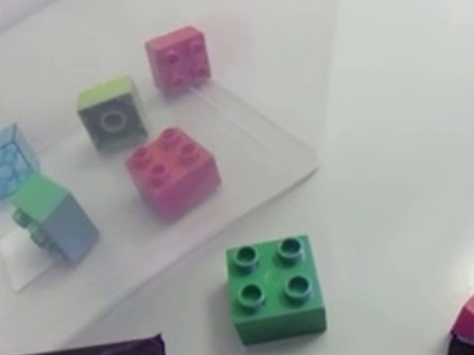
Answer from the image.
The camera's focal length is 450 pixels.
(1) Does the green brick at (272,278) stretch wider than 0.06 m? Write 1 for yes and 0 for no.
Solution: 0
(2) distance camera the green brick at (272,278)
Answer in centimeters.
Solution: 15.7 cm from the camera.
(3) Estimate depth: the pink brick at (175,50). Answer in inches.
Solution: 4.6 in or so.
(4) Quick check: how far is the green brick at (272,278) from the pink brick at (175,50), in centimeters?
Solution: Approximately 8.3 cm.
